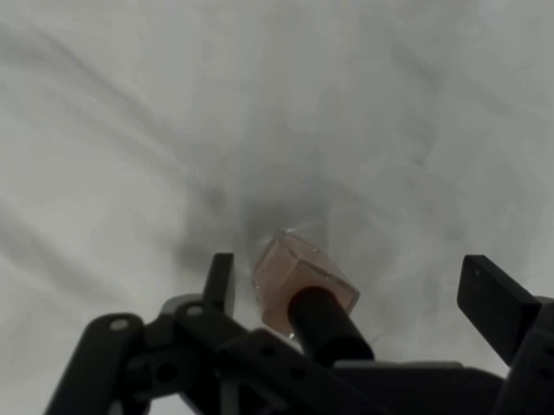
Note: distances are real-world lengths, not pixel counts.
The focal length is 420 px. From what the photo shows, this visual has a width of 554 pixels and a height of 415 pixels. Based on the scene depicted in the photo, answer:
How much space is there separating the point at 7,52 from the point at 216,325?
131mm

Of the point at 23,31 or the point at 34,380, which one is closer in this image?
the point at 23,31

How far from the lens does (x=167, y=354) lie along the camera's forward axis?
0.11 meters

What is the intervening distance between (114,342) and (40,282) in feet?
0.32

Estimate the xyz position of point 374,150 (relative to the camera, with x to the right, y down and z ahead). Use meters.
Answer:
(0.042, -0.025, 0.185)

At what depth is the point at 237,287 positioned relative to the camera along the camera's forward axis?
0.618 feet

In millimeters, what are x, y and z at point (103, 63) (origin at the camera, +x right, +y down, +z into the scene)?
(-67, -55, 162)

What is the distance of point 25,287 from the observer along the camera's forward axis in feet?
0.57

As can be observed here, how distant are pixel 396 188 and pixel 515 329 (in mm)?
80

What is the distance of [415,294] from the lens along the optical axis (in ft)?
0.67

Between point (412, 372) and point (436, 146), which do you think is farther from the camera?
point (436, 146)

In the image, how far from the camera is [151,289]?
0.18m

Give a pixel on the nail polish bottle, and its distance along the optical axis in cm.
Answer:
(290, 276), 15.2 cm

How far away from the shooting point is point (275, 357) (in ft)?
0.29

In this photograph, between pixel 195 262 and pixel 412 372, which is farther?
pixel 195 262

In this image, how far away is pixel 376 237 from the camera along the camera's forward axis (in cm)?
19.4

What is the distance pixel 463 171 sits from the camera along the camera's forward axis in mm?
194

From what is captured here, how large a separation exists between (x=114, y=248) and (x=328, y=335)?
100mm
